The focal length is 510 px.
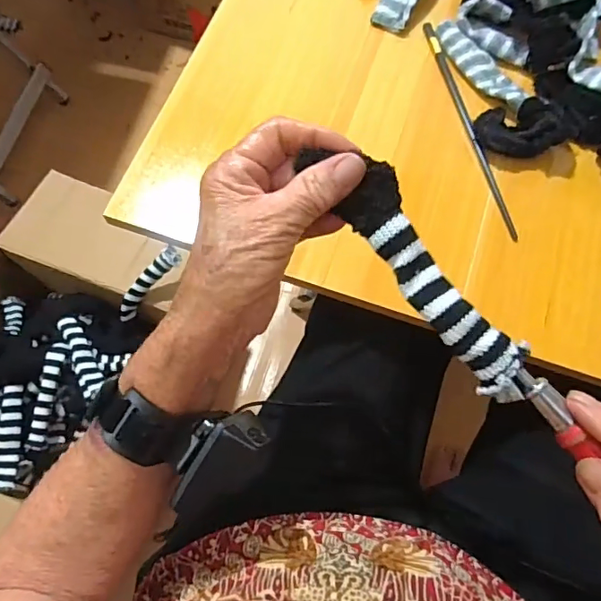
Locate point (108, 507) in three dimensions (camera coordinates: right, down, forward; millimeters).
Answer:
(-108, 116, 279)

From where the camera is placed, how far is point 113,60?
46.35 inches

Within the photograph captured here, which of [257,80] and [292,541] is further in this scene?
[257,80]

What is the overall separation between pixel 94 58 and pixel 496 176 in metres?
1.080

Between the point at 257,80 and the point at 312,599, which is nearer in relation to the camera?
the point at 312,599

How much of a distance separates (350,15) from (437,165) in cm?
19.0

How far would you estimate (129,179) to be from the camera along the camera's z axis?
431 millimetres

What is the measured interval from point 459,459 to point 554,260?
19.4 cm

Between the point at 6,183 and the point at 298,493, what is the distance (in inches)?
35.14

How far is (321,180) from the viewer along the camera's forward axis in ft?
0.869

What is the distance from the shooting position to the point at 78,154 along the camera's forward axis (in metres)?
1.064

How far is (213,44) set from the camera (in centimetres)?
49.0

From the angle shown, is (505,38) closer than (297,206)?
No

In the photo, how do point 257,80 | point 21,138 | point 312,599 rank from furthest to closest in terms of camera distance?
point 21,138, point 257,80, point 312,599

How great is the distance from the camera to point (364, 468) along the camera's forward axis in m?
0.408

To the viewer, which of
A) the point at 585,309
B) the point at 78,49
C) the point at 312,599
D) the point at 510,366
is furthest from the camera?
the point at 78,49

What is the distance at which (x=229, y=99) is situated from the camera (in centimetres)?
46.6

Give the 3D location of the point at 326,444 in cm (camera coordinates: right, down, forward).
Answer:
(2.1, 11.8, 41.0)

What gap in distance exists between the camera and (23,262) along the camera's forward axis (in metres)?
0.722

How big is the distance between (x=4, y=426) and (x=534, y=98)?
0.659 meters

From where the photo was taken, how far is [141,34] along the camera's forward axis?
1175mm

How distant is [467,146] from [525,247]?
105 millimetres

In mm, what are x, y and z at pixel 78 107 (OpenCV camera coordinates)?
(-490, -423, 1121)
